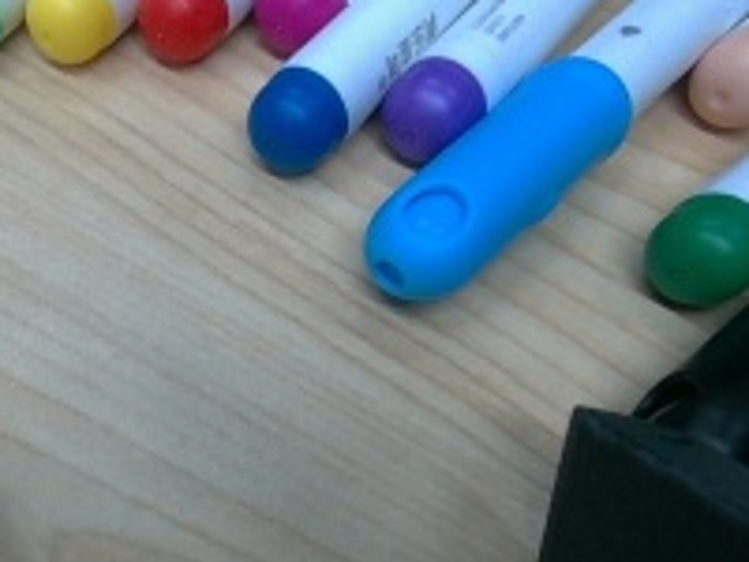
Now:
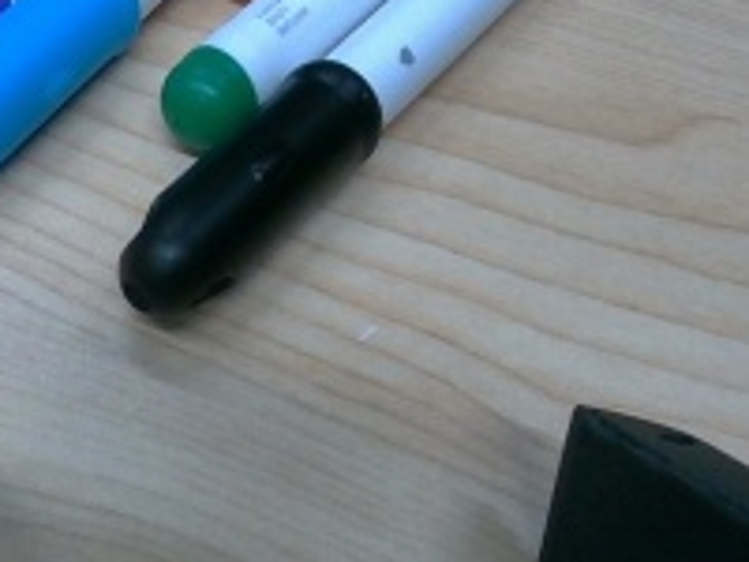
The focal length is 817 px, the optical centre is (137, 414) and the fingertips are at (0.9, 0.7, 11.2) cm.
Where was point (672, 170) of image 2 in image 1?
out of view
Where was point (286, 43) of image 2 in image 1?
out of view
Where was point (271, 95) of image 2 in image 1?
out of view
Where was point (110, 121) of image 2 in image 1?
[564, 247]
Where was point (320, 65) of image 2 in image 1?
out of view
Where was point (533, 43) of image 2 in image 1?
out of view
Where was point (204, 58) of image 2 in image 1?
[718, 206]
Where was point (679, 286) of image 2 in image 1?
out of view
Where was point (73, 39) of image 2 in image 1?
[560, 162]
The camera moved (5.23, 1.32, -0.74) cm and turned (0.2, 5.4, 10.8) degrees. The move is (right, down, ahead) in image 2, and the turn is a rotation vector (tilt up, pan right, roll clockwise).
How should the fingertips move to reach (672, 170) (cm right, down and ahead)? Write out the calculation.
Same point in image 1: out of view, so can't triangulate
Depth by eye ≈ 13.1 cm
Right of the camera = (x − centre x) × depth ÷ focal length = (672 − 137) × 13.1 ÷ 817 = 8.6 cm
Down from the camera = (y − centre y) × depth ÷ focal length = (170 − 414) × 13.1 ÷ 817 = -3.9 cm
Offset = (right, down, depth) − fingertips = (8.6, -3.9, 13.1) − (0.9, 0.7, 11.2) = (7.7, -4.6, 1.9) cm
Between the fingers? no
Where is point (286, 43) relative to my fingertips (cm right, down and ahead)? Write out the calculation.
Same point in image 1: out of view, so can't triangulate
Depth by eye ≈ 12.6 cm
Right of the camera = (x − centre x) × depth ÷ focal length = (286 − 137) × 12.6 ÷ 817 = 2.3 cm
Down from the camera = (y − centre y) × depth ÷ focal length = (43 − 414) × 12.6 ÷ 817 = -5.7 cm
Offset = (right, down, depth) − fingertips = (2.3, -5.7, 12.6) − (0.9, 0.7, 11.2) = (1.4, -6.4, 1.4) cm
Between the fingers? no
